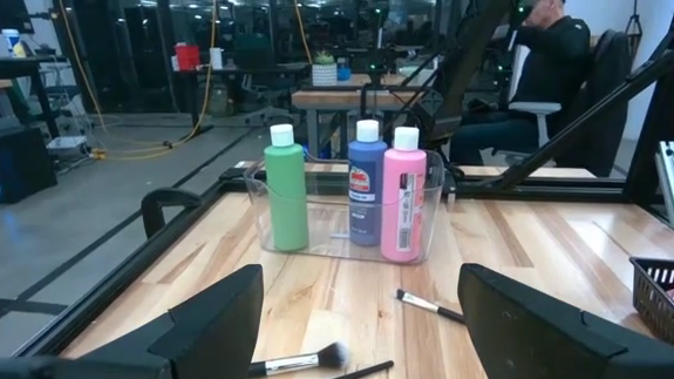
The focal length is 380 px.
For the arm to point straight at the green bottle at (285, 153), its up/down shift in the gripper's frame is 32 mm down.
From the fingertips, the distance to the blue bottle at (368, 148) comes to 356 mm.
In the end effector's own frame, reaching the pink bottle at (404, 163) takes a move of 68 mm right, 35 mm down and 320 mm forward.
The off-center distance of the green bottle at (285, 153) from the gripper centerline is 70 mm left.
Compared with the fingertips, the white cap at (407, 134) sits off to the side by 72 mm right.
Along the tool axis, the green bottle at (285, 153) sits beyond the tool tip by 363 mm.
